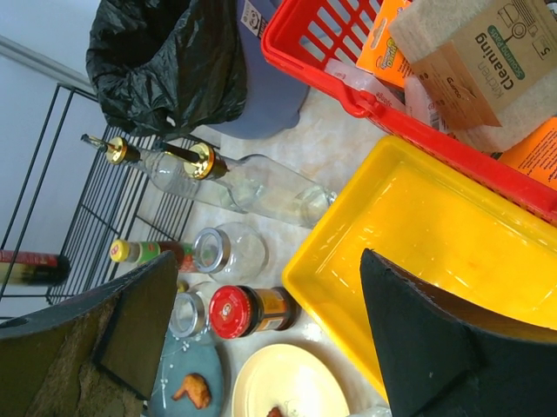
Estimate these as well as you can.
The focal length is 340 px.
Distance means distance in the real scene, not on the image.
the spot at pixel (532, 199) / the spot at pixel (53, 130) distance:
37.0 inches
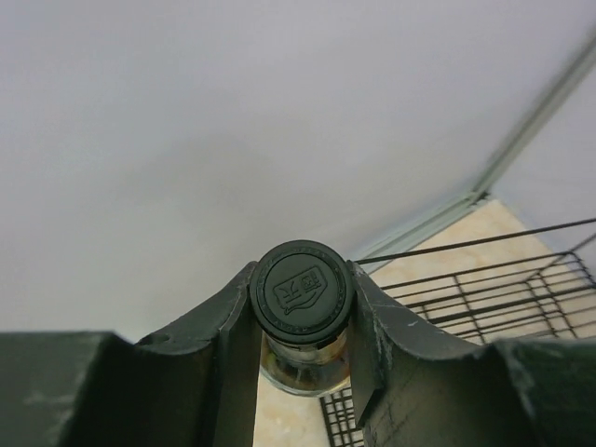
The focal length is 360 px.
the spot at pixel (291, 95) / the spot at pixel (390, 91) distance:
4.7 inches
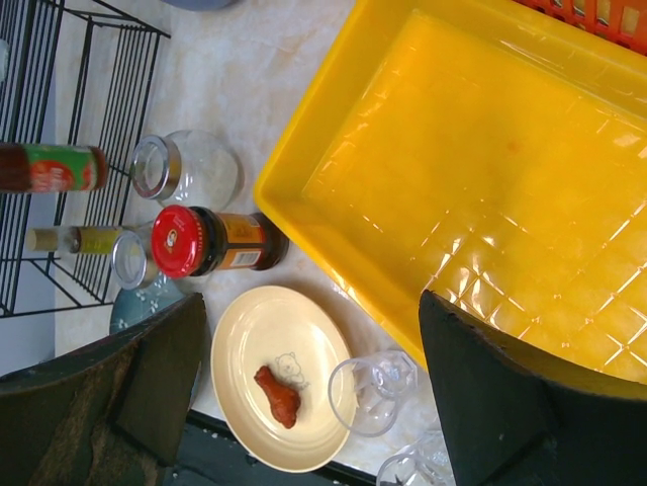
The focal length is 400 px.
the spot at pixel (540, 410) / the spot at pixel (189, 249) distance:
12.4 inches
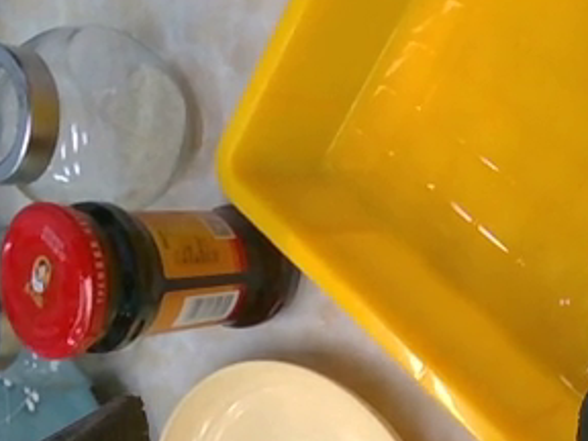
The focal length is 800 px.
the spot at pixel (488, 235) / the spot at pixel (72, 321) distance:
7.2 inches
